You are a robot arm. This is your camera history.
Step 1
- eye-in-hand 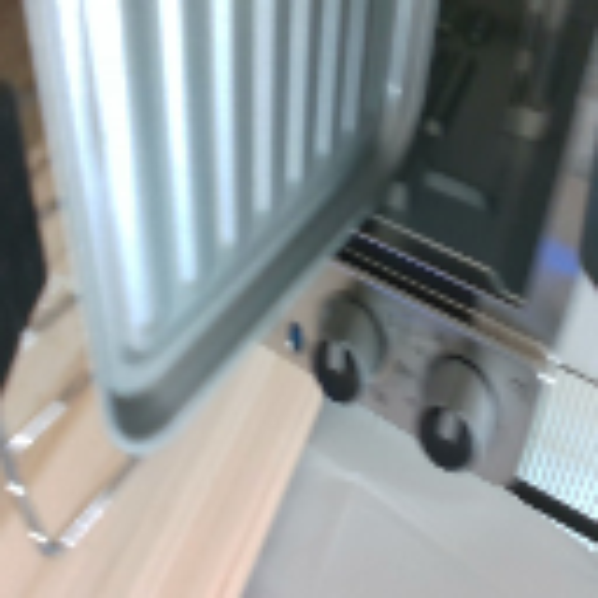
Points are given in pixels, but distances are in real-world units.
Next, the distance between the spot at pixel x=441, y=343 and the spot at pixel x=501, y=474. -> 66 millimeters
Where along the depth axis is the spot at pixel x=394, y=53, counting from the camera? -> 296 millimeters
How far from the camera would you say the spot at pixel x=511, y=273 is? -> 275 millimeters
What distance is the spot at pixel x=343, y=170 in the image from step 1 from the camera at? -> 296 millimeters
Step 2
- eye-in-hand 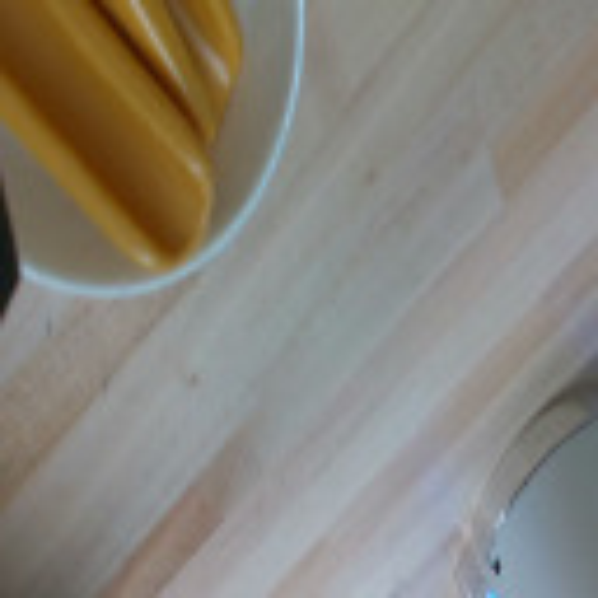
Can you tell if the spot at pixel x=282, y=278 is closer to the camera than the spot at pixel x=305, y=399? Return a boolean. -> true
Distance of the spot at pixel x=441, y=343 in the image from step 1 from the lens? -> 288 millimeters
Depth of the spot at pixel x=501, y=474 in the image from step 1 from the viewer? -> 306 millimeters
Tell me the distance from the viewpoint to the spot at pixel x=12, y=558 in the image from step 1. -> 290 millimeters
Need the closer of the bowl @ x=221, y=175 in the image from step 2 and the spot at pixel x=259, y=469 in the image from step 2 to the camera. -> the bowl @ x=221, y=175 in the image from step 2
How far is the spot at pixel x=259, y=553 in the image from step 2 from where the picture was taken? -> 373 millimeters
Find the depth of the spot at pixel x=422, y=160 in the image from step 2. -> 280 millimeters
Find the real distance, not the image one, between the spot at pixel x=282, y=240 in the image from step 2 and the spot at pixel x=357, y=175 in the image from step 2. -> 42 millimeters
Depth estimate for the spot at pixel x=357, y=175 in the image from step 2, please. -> 269 millimeters
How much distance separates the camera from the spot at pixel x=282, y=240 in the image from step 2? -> 270 millimeters
